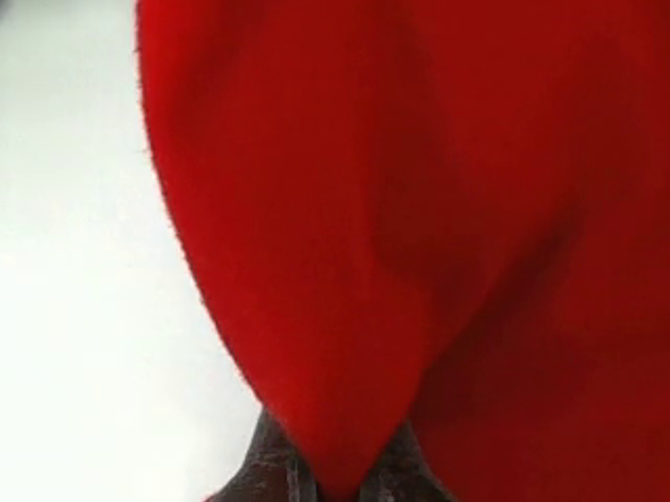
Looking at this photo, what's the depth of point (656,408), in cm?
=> 15.5 cm
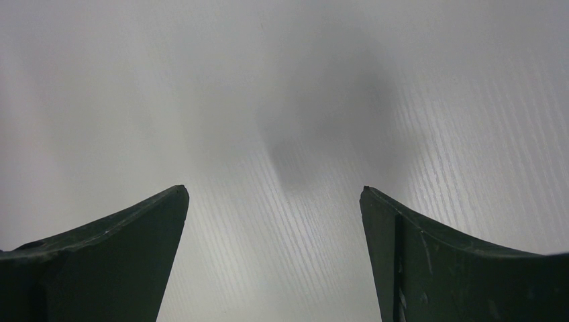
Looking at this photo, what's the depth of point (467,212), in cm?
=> 17.6 cm
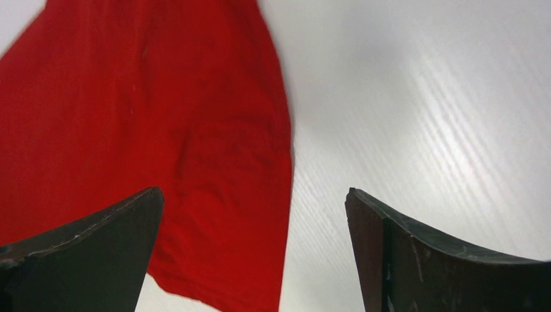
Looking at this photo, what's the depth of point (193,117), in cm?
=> 26.1 cm
